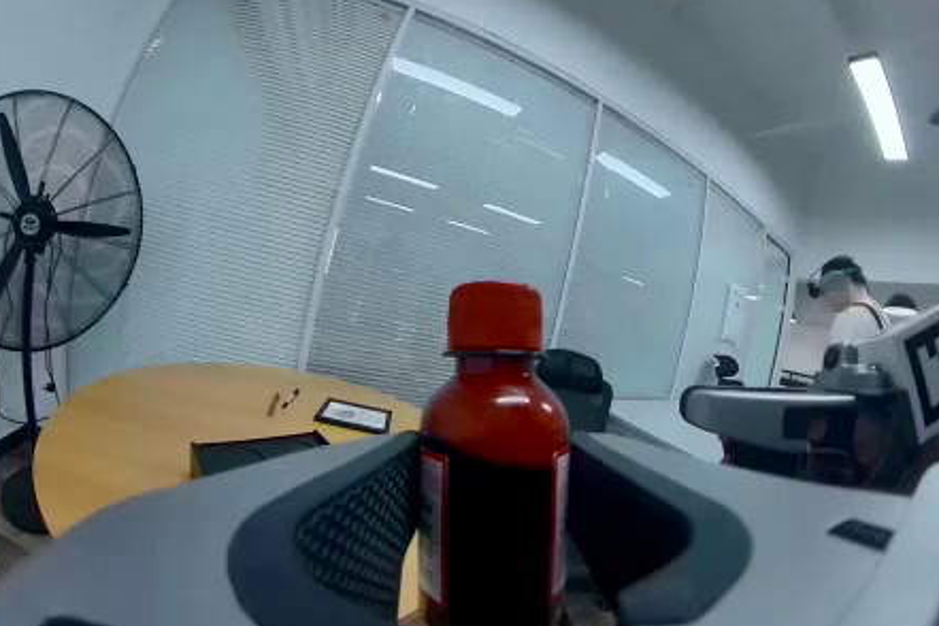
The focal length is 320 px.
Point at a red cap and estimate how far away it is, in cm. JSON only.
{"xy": [495, 316], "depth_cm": 8.4}
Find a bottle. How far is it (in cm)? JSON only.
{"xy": [495, 429], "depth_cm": 7.5}
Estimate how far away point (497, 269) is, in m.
1.40
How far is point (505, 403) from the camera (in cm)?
7.8
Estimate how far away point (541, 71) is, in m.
1.45
